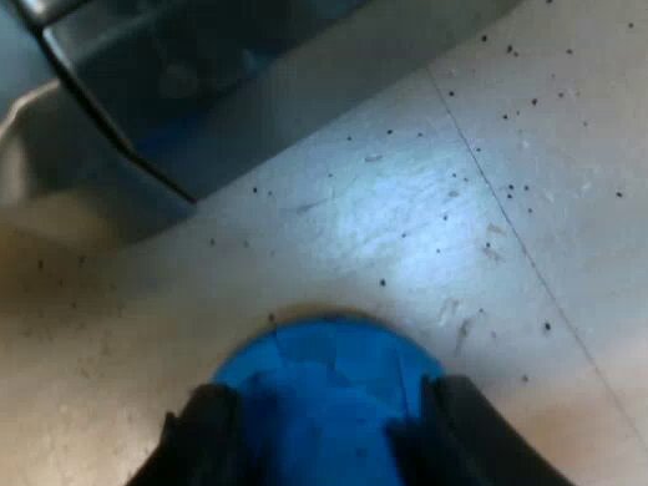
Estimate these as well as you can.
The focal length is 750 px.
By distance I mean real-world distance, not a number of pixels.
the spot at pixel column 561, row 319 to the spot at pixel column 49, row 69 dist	10.5 centimeters
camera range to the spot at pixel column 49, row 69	7.5 centimeters
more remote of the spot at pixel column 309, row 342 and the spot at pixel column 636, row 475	the spot at pixel column 636, row 475
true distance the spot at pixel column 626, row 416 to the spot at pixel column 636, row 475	1.3 centimeters
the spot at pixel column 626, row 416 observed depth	14.9 centimeters
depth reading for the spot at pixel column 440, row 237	14.0 centimeters
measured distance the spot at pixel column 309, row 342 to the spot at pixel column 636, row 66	7.7 centimeters
